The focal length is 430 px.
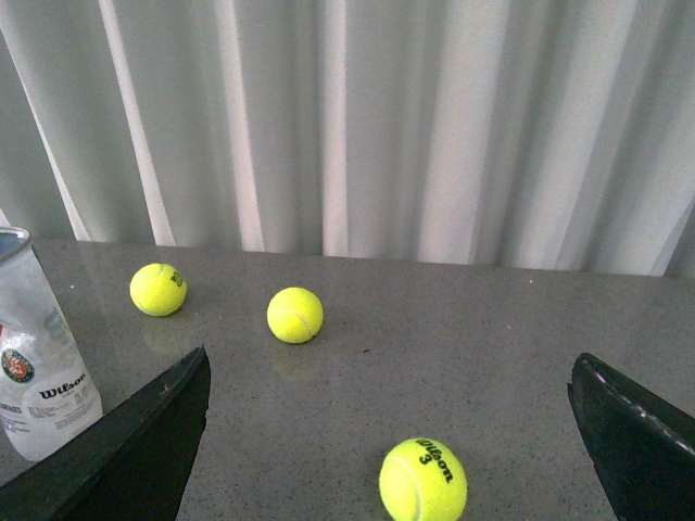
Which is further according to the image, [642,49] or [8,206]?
[8,206]

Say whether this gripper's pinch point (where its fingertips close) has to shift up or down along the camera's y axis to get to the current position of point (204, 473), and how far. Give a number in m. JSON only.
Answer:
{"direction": "down", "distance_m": 0.161}

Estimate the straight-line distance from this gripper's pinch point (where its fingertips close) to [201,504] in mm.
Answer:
334

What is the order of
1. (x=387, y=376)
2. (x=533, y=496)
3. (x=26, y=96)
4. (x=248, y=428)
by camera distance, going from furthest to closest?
(x=26, y=96), (x=387, y=376), (x=248, y=428), (x=533, y=496)

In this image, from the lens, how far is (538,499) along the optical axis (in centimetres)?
36.2

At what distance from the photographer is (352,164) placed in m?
0.636

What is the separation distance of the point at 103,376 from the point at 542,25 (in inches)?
27.23

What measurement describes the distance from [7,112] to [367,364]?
0.656 metres

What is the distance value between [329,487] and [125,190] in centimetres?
60.6

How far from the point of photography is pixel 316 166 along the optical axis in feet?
2.211

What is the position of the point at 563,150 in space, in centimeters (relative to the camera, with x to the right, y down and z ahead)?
(31.2, -16.8, 62.4)

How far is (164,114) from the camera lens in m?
0.630

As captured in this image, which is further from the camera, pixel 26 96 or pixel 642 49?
pixel 26 96

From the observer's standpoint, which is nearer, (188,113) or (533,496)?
(533,496)

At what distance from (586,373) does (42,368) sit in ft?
1.264

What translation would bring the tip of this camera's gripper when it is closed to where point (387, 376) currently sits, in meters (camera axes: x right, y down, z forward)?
(0.036, 0.102, 0.385)

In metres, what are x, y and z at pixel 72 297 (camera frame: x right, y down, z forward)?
(-0.391, 0.046, 0.608)

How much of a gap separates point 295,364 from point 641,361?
41.6cm

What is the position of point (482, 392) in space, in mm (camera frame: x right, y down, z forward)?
(146, 137, 467)

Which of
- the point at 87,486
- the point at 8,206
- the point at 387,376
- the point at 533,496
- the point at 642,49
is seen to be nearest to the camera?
the point at 87,486

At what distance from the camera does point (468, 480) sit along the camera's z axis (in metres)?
0.377

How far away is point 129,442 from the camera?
0.226ft

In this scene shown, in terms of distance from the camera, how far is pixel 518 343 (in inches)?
21.28

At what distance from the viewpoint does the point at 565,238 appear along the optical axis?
685 millimetres

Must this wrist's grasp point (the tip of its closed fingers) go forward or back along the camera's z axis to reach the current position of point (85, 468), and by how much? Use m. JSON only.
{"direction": "back", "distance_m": 0.037}

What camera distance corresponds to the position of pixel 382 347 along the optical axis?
1.731 ft

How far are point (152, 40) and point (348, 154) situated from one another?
304 mm
